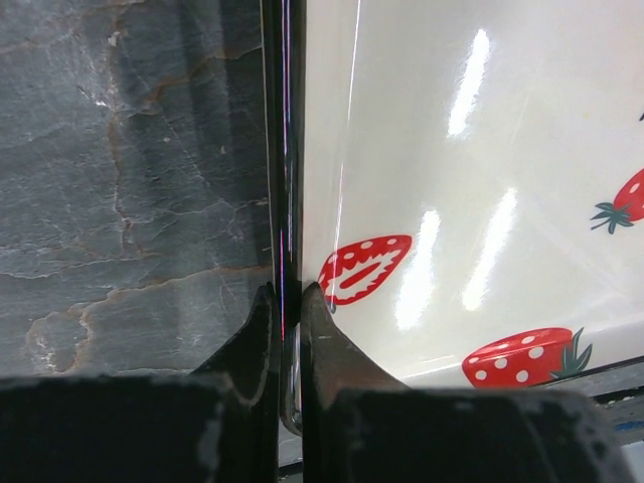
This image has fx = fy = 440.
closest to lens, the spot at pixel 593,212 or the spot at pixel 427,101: the spot at pixel 427,101
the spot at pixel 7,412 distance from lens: 3.1 centimetres
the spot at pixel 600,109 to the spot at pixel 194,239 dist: 13.6 centimetres
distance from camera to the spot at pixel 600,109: 14.3 centimetres
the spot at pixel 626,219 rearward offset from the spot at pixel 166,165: 7.1 centimetres
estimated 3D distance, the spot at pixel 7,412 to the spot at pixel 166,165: 9.4 centimetres
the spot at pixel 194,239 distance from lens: 13.6 centimetres
